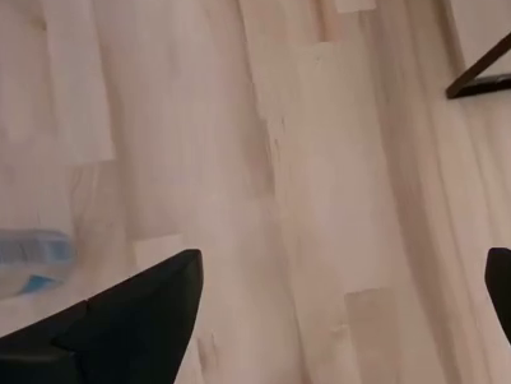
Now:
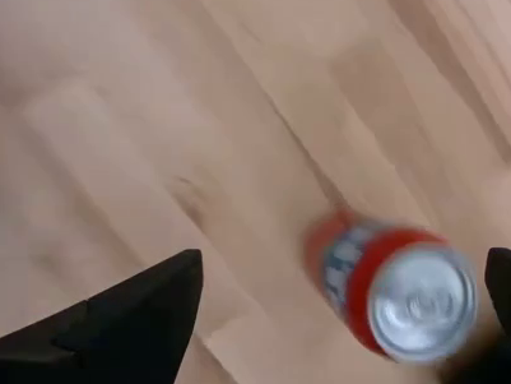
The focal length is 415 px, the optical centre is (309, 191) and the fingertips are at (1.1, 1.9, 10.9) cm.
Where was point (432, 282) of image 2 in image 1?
out of view
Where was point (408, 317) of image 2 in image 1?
out of view
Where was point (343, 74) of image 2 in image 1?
[355, 309]
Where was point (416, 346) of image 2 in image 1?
out of view
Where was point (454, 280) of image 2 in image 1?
out of view
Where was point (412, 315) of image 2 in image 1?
out of view
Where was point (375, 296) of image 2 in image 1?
out of view
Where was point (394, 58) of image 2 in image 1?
[398, 311]
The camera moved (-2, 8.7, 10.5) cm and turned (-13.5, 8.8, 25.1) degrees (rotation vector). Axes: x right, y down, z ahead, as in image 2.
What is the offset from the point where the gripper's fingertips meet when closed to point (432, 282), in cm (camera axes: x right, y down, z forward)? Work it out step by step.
Match in image 1: out of view, so can't triangulate
Estimated depth ≈ 18.6 cm
Right of the camera = (x − centre x) × depth ÷ focal length = (432 − 309) × 18.6 ÷ 415 = 5.5 cm
Down from the camera = (y − centre y) × depth ÷ focal length = (282 − 191) × 18.6 ÷ 415 = 4.1 cm
Offset = (right, down, depth) − fingertips = (5.5, 4.1, 18.6) − (1.1, 1.9, 10.9) = (4.4, 2.2, 7.7) cm
Between the fingers? no
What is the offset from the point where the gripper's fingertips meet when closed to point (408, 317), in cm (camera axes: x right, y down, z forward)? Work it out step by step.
Match in image 1: out of view, so can't triangulate
Estimated depth ≈ 18.3 cm
Right of the camera = (x − centre x) × depth ÷ focal length = (408 − 309) × 18.3 ÷ 415 = 4.4 cm
Down from the camera = (y − centre y) × depth ÷ focal length = (317 − 191) × 18.3 ÷ 415 = 5.6 cm
Offset = (right, down, depth) − fingertips = (4.4, 5.6, 18.3) − (1.1, 1.9, 10.9) = (3.3, 3.7, 7.4) cm
Between the fingers? no
